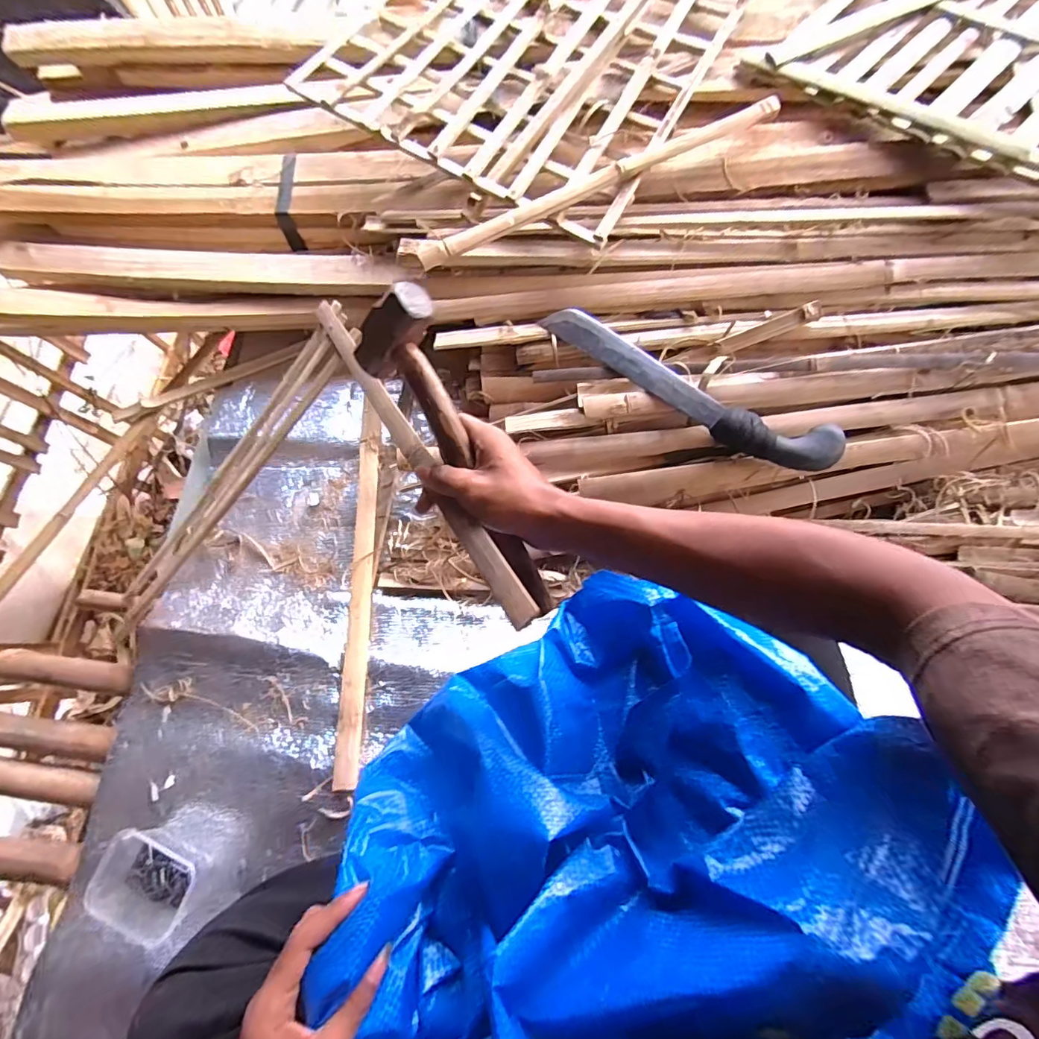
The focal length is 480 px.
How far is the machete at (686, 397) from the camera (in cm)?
58.4
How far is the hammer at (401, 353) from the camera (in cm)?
38.3
